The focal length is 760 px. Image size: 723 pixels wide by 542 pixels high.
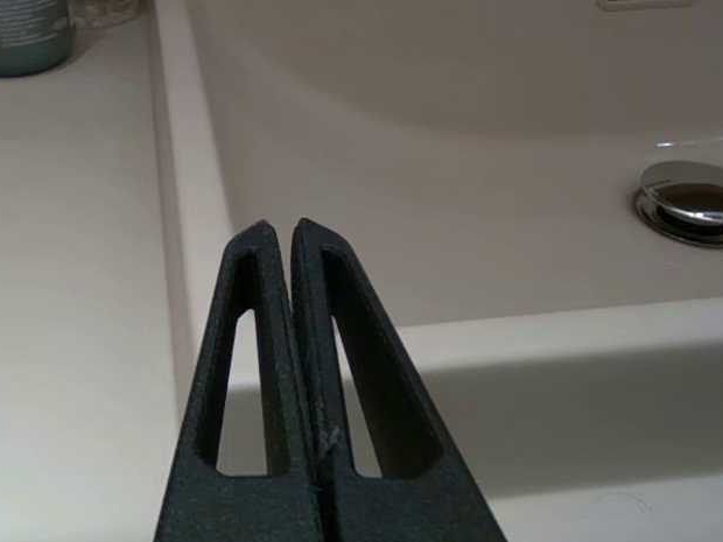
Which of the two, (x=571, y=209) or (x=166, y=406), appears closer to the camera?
(x=166, y=406)

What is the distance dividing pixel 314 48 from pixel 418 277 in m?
0.168

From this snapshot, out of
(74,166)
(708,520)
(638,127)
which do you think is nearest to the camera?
(708,520)

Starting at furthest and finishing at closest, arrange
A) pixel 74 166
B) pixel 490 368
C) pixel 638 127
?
pixel 638 127
pixel 74 166
pixel 490 368

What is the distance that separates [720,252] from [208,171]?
0.329m

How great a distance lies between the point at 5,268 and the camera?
281 mm

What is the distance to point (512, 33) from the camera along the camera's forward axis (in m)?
0.492

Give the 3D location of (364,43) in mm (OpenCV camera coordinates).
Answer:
(-1, -138, 467)

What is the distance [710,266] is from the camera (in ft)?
1.446

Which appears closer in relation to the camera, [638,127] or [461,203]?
[461,203]

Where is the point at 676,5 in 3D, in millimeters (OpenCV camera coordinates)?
(191, -165, 514)

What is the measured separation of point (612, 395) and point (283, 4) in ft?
1.046

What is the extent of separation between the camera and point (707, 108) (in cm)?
54.5

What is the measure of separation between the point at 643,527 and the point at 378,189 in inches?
9.91

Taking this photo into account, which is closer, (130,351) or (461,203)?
(130,351)

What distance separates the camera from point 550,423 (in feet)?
0.700

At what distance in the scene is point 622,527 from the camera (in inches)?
8.94

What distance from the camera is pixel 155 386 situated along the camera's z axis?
245 millimetres

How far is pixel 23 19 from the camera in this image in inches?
15.30

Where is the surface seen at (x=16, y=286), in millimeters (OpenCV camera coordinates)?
(-133, 6, 274)

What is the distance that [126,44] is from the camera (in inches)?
17.72

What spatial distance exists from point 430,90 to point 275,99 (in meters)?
0.101

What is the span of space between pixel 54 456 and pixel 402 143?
32.5 centimetres
